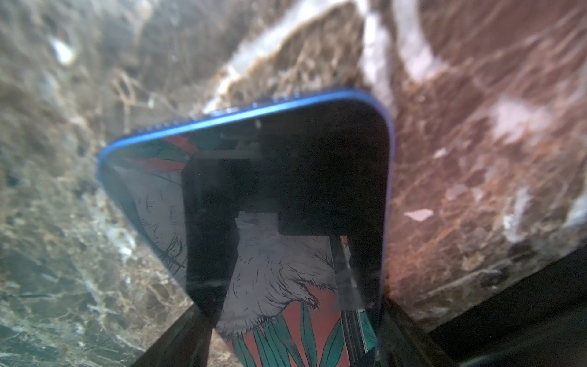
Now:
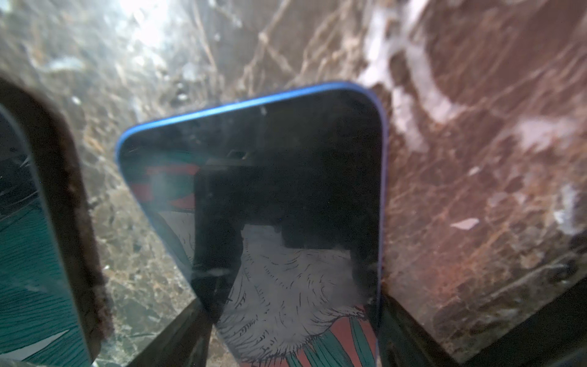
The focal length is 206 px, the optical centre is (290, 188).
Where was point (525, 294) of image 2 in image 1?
[458, 294]
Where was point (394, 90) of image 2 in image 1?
[369, 17]
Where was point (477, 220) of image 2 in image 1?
[431, 212]
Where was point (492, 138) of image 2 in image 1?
[467, 116]
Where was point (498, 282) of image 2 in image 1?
[437, 280]
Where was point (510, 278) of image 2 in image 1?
[449, 278]
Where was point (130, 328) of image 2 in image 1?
[19, 286]
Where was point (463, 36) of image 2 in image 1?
out of view
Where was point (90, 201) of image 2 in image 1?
out of view
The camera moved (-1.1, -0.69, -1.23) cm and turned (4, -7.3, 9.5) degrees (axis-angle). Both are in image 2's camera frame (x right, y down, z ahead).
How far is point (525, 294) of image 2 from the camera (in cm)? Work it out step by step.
Match in image 1: (458, 294)
Lens distortion: small, but non-square pixels can throw off triangulation
Depth: about 9.0 cm
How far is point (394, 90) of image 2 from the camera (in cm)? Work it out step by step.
Match in image 1: (369, 17)
Lens distortion: small, but non-square pixels can throw off triangulation
Depth: about 5.1 cm
